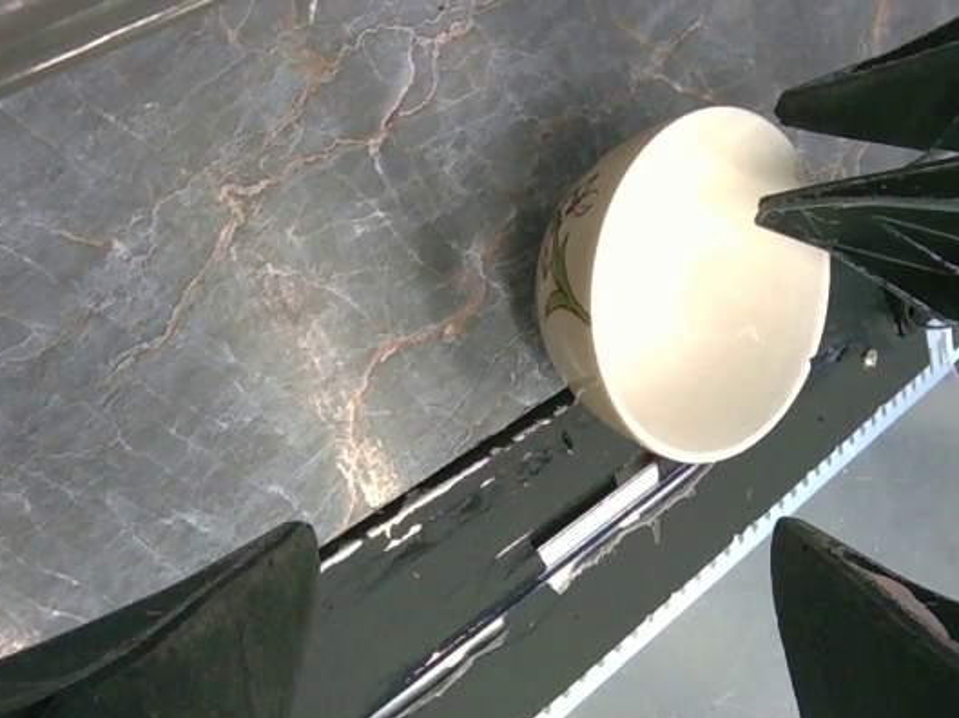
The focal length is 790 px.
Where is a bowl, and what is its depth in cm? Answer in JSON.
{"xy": [695, 272], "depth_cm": 29.0}
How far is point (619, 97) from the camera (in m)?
0.301
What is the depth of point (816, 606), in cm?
12.3
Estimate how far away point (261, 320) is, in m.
0.237
